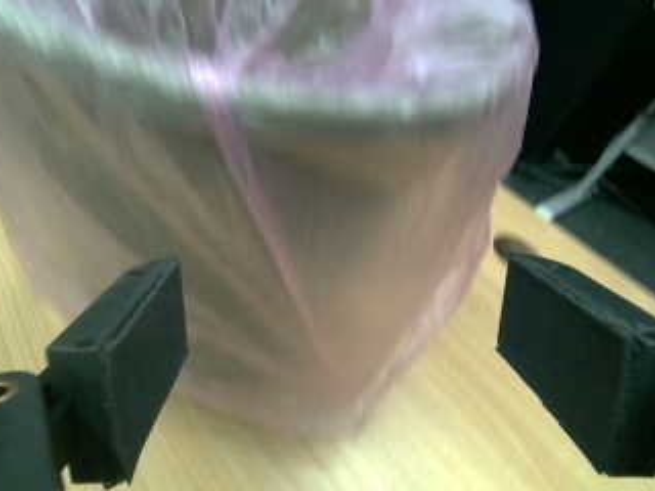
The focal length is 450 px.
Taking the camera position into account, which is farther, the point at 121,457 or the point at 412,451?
the point at 412,451

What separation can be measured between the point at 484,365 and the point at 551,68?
165.0 centimetres

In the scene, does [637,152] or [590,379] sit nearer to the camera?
[590,379]

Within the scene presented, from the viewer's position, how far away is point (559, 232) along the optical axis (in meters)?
0.47

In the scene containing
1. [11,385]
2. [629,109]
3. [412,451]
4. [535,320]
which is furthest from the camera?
[629,109]

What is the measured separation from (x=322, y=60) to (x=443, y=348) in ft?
0.69

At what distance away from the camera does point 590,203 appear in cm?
187.0

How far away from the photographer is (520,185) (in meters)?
1.82

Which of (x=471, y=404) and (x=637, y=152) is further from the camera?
(x=637, y=152)

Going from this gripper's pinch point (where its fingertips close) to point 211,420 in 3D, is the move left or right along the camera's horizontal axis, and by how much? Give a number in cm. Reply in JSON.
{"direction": "left", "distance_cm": 6.7}

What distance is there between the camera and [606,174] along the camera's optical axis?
1911 millimetres

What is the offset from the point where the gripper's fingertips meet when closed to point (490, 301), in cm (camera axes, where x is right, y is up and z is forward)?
(12.9, -3.9, 25.5)

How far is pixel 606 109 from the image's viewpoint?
1.72 metres

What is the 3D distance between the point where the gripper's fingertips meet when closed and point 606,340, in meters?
0.06

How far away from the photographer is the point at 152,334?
77 mm

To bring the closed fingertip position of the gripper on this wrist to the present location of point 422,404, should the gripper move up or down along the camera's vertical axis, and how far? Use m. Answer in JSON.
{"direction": "down", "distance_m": 0.094}

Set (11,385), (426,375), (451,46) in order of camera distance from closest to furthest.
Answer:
1. (11,385)
2. (451,46)
3. (426,375)

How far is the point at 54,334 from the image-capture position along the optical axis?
24.7 centimetres

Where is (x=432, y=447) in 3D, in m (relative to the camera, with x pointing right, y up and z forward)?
(0.062, -0.120, 0.268)

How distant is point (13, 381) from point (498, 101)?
0.15 m

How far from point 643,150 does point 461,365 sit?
1.76m

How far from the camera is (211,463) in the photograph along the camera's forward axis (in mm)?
227

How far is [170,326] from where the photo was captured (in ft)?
0.28

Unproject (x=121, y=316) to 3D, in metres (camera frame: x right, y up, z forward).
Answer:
(-0.033, -0.011, 0.070)

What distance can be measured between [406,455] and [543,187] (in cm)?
183.6

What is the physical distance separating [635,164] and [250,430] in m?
2.10

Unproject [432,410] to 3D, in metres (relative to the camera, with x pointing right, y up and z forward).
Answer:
(0.066, -0.104, 0.285)
